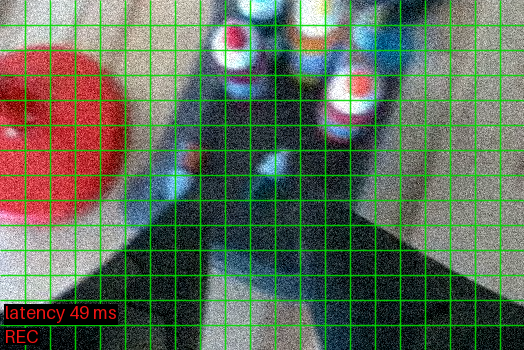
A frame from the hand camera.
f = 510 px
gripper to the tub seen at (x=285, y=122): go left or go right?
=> Right.
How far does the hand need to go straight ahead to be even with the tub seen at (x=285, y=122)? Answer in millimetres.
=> I'd say 282 millimetres.
